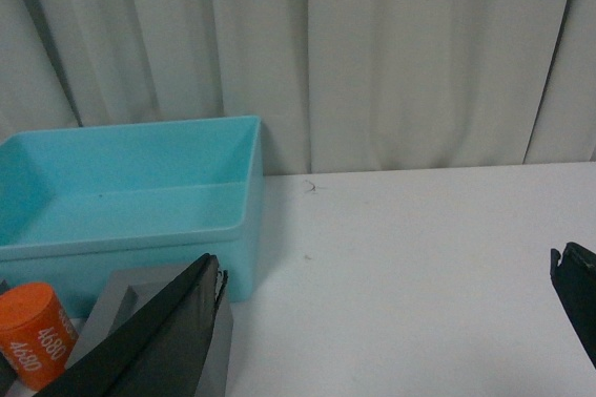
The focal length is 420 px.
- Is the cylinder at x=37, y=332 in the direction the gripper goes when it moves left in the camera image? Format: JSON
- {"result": "yes"}
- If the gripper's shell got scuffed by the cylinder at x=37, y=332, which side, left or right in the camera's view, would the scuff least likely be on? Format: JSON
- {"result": "right"}
